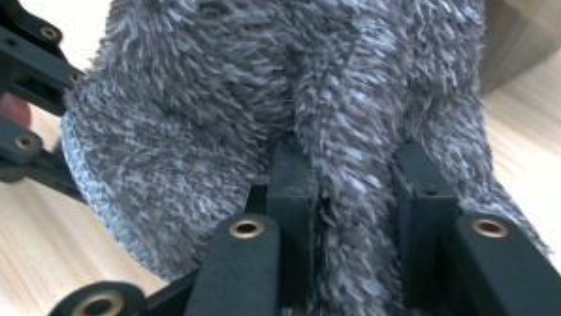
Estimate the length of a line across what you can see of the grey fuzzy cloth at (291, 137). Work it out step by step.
Real size ≈ 11.1 cm
Opposite edges: (63, 137), (486, 137)
Size in pixels = 486 − 63 = 423 px
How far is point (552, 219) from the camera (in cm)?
21.9
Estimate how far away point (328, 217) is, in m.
0.08
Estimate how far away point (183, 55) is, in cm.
9.2
